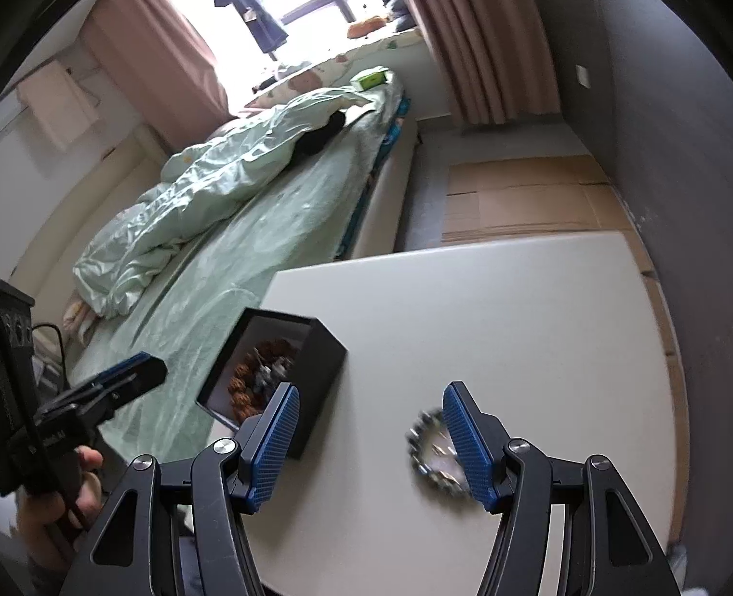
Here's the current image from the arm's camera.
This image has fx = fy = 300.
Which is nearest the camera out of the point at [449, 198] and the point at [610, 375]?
point at [610, 375]

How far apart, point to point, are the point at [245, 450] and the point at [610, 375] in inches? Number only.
9.2

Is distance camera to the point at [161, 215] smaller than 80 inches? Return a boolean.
True

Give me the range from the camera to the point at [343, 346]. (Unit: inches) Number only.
11.0

